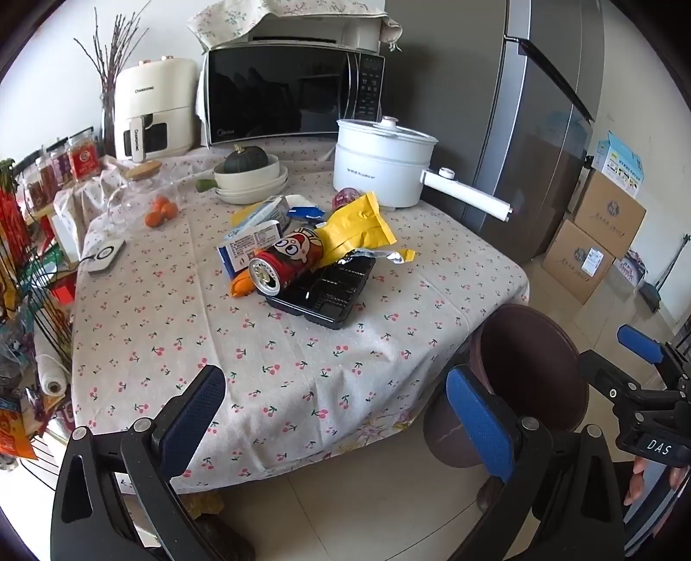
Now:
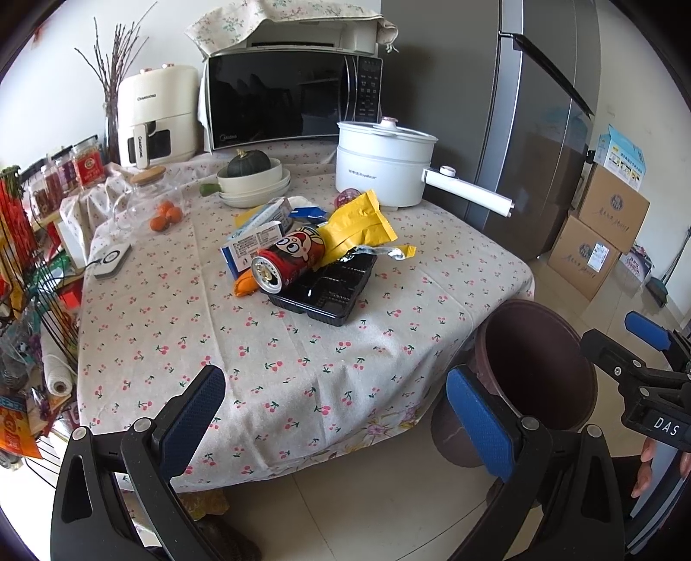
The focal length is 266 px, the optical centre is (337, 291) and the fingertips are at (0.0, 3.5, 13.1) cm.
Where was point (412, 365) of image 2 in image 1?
[408, 369]
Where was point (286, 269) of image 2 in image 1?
[285, 272]
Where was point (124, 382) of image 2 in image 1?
[120, 384]
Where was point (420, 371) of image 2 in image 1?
[416, 375]
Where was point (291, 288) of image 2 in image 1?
[288, 290]
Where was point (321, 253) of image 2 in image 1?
[320, 255]
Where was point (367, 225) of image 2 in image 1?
[366, 228]
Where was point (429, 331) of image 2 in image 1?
[426, 336]
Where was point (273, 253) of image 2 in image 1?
[271, 255]
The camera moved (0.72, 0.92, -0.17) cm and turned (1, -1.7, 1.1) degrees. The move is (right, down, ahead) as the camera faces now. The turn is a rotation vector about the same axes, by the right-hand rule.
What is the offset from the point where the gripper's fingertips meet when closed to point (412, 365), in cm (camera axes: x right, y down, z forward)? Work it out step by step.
Match in image 1: (408, 369)
Lens distortion: small
Corrected for the turn = (408, 369) rotated by (-1, 1.7, -1.1) degrees = (418, 373)
Shift in y = 373 - 365 = 8 px, too small to triangulate
Depth by eye ≈ 27.4 cm
Right of the camera ≈ 8.1 cm
Down from the camera ≈ 8.1 cm
Offset = (right, down, depth) - fingertips = (8.1, 8.1, 27.4) - (0.0, 3.5, 13.1) = (8.1, 4.6, 14.3) cm
Would closing now pinch that exact spot? no
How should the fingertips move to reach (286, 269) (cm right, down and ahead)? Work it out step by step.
Match in image 1: (285, 272)
Lens distortion: small
Corrected for the turn = (285, 272) rotated by (-1, 1.7, -1.1) degrees = (293, 278)
Shift in y = 278 - 269 = 9 px, too small to triangulate
Depth by eye ≈ 27.9 cm
Right of the camera = (x - centre x) * depth / focal length = (286 - 337) * 27.9 / 266 = -5.3 cm
Down from the camera = (y - centre y) * depth / focal length = (269 - 291) * 27.9 / 266 = -2.3 cm
Offset = (right, down, depth) - fingertips = (-5.3, -2.3, 27.9) - (0.0, 3.5, 13.1) = (-5.3, -5.8, 14.8) cm
Would closing now pinch that exact spot? no
